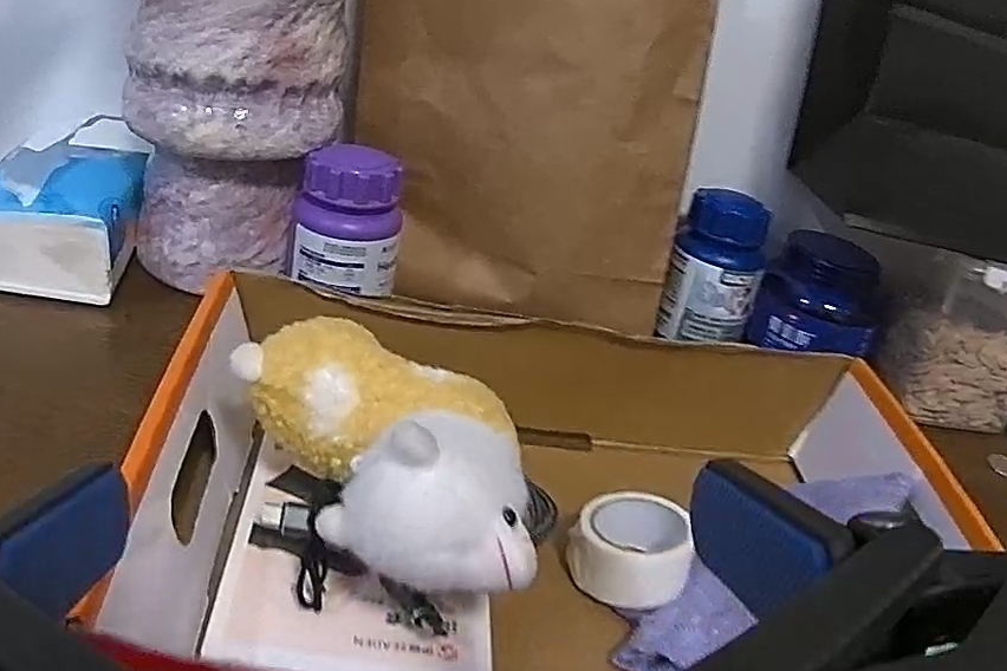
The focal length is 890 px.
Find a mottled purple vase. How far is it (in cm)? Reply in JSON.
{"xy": [236, 40], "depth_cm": 45.6}
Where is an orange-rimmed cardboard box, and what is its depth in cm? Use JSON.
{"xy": [610, 414], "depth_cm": 44.0}
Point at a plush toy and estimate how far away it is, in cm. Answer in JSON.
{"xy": [420, 445], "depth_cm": 24.9}
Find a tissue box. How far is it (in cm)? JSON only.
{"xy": [46, 222], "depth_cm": 47.6}
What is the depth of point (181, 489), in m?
0.30
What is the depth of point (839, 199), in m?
0.46
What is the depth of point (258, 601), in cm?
28.5
